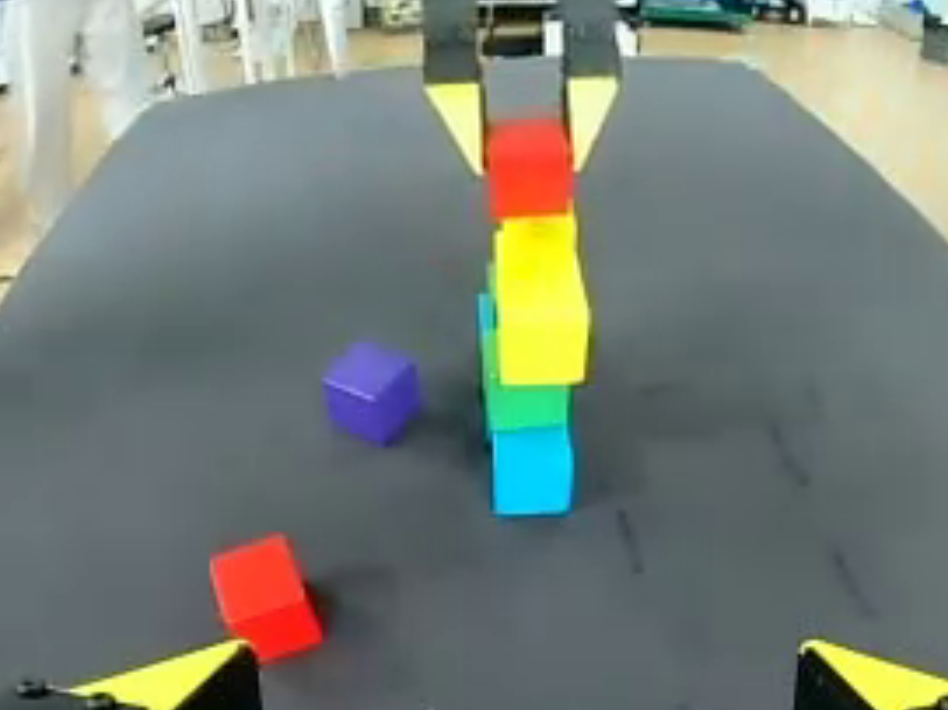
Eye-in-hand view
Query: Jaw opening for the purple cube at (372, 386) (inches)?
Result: Around 1.7 inches
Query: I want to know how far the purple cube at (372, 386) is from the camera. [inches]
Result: Around 12.2 inches
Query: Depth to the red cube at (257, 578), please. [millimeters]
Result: Around 235 millimeters
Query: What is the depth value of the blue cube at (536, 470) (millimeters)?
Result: Around 288 millimeters
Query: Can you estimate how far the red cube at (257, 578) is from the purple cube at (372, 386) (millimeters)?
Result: Around 104 millimeters
